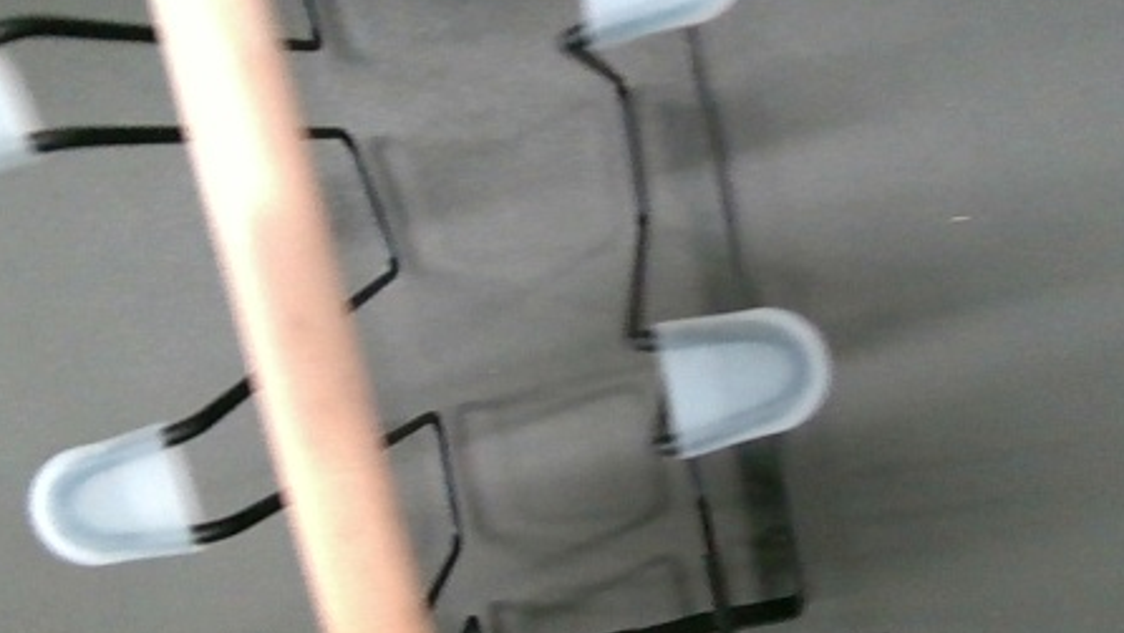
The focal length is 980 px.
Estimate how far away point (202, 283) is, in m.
0.307
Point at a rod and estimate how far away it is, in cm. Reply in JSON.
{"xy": [281, 324], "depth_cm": 12.2}
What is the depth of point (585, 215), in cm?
29.9
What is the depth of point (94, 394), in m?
0.314
